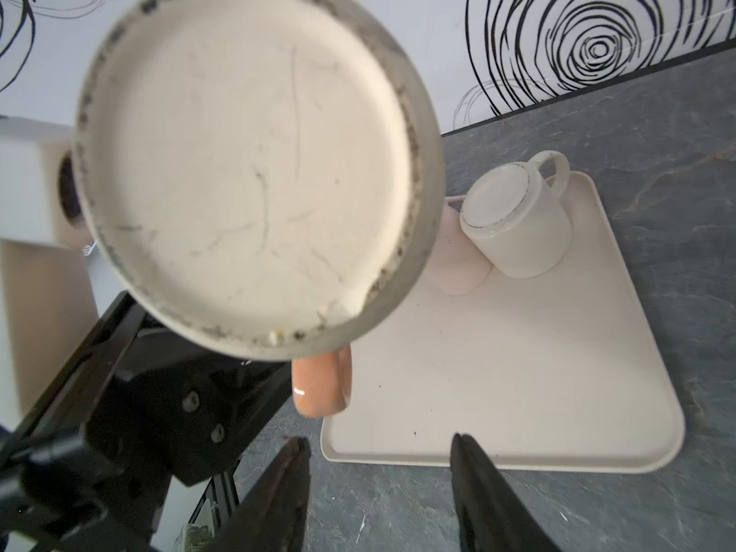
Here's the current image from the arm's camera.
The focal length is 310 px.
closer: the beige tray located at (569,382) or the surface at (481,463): The surface at (481,463)
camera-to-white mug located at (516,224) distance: 26.5 centimeters
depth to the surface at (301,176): 6.2 centimeters
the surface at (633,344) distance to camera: 22.7 centimeters
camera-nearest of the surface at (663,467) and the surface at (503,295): The surface at (663,467)
